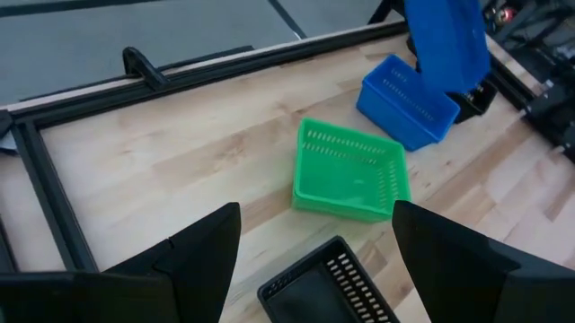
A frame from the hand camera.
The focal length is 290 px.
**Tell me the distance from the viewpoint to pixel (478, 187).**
Looks like 511mm.

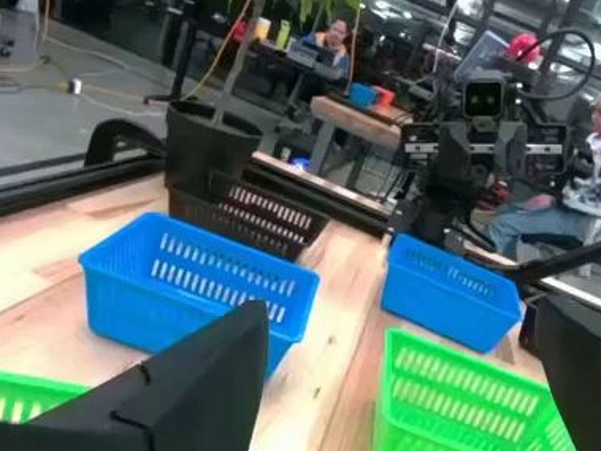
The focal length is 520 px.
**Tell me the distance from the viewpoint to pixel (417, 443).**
Looks like 296mm.

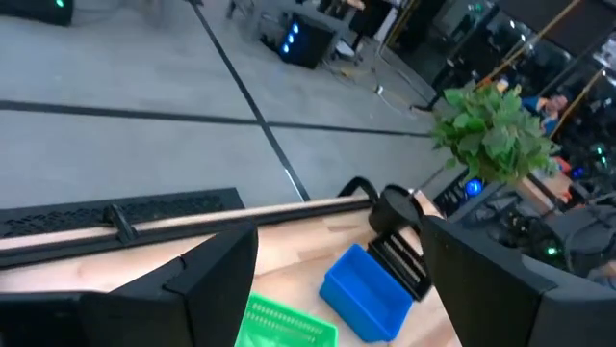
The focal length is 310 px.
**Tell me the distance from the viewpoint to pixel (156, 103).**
Looks like 1912mm.

